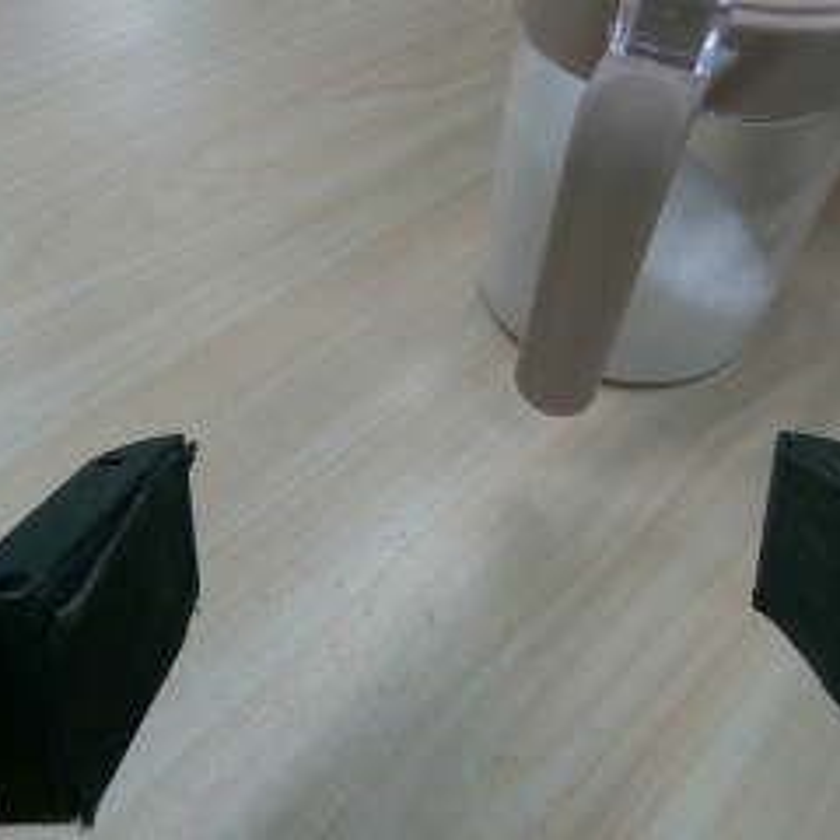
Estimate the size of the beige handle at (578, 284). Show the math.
Real size ≈ 6.8 cm
Edges: (537, 409), (653, 63)
Apparent size = √((653 − 537)² + (409 − 63)²) = 365 px
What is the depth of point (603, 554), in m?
0.166
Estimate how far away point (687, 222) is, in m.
0.161
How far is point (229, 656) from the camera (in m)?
0.147
